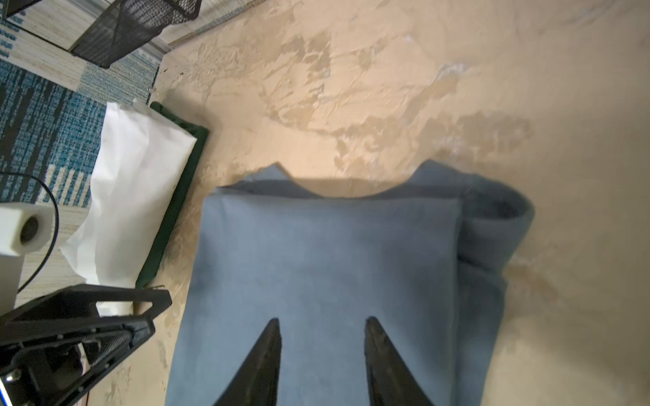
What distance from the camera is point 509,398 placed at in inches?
4.55

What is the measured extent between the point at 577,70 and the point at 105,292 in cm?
36.1

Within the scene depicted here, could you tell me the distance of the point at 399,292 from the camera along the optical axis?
127mm

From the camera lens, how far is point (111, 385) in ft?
1.098

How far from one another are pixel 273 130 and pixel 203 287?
6.29 inches

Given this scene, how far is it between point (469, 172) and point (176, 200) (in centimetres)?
33.6

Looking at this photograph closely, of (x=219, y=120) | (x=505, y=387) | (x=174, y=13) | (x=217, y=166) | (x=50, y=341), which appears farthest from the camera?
(x=219, y=120)

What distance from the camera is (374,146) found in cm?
18.3

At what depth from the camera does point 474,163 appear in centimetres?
14.4

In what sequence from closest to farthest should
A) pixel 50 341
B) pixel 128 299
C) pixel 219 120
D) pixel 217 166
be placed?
1. pixel 50 341
2. pixel 128 299
3. pixel 217 166
4. pixel 219 120

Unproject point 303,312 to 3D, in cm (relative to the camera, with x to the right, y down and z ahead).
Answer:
(-1.5, 7.0, 16.1)

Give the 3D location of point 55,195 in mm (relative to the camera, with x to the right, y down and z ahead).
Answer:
(-533, -13, 452)

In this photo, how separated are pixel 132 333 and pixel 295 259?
131 millimetres

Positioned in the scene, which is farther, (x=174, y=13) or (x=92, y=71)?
(x=92, y=71)

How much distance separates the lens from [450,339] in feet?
0.355

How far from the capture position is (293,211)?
17.2cm

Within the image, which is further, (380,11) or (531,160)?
(380,11)

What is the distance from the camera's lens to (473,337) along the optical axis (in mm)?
119

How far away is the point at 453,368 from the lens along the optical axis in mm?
111

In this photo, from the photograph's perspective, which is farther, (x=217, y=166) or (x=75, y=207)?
(x=75, y=207)

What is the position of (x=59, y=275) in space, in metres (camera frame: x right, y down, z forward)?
(-0.551, 0.141, 0.475)

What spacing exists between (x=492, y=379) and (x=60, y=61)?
2.443 ft
